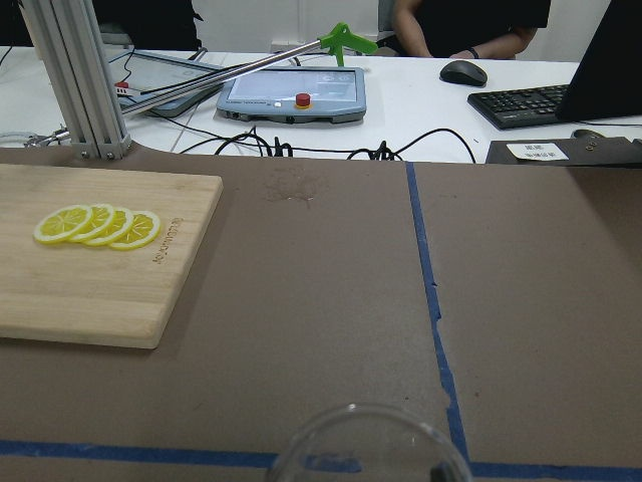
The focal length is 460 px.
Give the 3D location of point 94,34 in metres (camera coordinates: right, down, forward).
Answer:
(-0.251, -0.226, 0.510)

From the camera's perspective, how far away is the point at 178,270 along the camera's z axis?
17.01 inches

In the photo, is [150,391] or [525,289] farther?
[525,289]

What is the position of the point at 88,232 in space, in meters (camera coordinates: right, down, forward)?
(-0.231, -0.007, 0.458)

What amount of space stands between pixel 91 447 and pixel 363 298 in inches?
9.65

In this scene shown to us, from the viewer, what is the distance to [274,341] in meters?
0.39

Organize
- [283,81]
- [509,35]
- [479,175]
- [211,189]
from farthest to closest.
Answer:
[509,35] → [283,81] → [479,175] → [211,189]

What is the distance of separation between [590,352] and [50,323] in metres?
0.45

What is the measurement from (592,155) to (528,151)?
9.8cm

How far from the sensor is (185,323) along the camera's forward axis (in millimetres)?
407

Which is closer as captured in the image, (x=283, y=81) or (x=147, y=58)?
(x=283, y=81)

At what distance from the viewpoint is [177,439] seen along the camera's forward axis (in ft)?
1.08

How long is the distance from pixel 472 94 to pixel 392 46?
76.6 cm

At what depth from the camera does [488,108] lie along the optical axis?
0.95 meters

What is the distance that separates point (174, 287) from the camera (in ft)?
1.37

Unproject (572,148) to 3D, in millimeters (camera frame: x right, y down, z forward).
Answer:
(393, -143, 728)

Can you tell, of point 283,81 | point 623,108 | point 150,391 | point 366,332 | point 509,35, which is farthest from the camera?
point 509,35

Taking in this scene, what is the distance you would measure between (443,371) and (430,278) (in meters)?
0.10

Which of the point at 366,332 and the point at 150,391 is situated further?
the point at 366,332

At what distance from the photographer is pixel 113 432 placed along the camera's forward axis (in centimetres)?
33.2

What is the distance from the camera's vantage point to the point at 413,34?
1.51 meters

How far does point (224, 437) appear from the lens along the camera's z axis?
0.33 metres

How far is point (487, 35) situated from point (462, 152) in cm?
88.8
